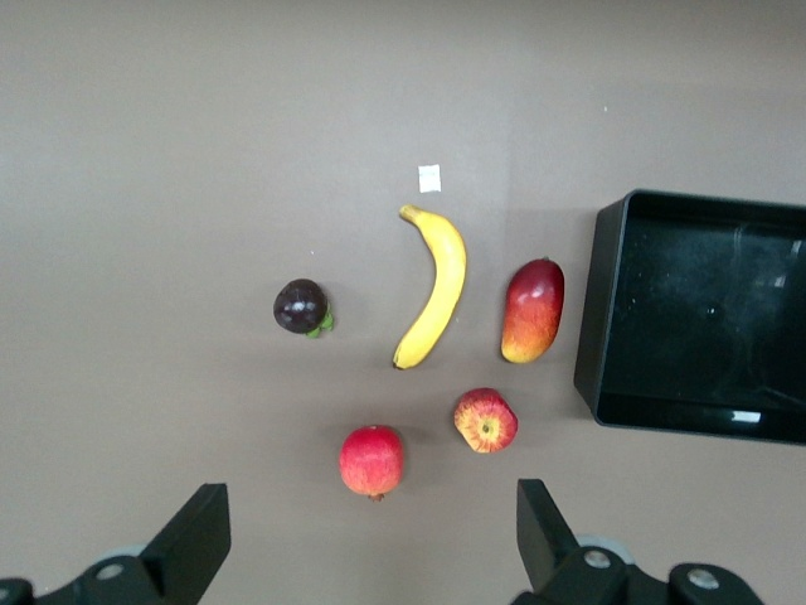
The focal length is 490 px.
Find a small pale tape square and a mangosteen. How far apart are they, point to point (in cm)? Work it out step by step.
Small pale tape square: pixel (428, 178), depth ≈ 56.5 cm
Mangosteen: pixel (302, 306), depth ≈ 53.3 cm
Gap across the image ≈ 20.4 cm
Depth gap = 56.5 - 53.3 = 3.2 cm
Straight-line distance = √(gap across the image² + depth gap²) = √(20.4² + 3.2²) = 20.6 cm
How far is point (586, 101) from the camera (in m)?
0.549
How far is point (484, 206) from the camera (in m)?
0.568
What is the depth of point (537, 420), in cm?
60.0
